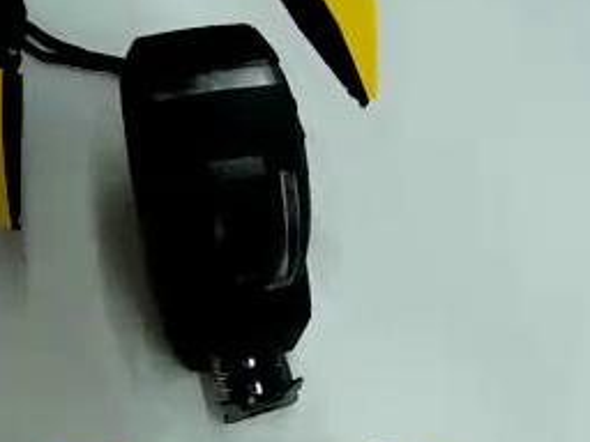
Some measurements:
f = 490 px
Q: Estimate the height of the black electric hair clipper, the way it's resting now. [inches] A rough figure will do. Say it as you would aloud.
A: three inches
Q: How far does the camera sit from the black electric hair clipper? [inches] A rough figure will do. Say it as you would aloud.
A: four inches
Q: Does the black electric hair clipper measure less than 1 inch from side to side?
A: no
